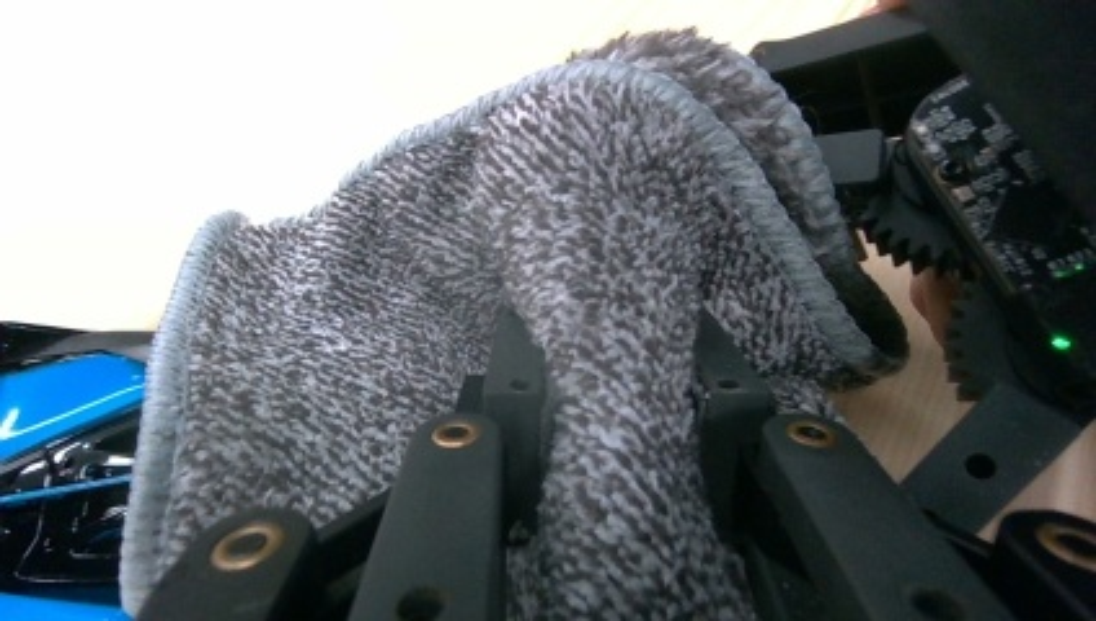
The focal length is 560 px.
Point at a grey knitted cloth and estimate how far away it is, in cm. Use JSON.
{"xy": [606, 203], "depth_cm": 8.2}
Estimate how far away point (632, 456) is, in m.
0.069
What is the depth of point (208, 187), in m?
0.162
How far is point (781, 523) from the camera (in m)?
0.062
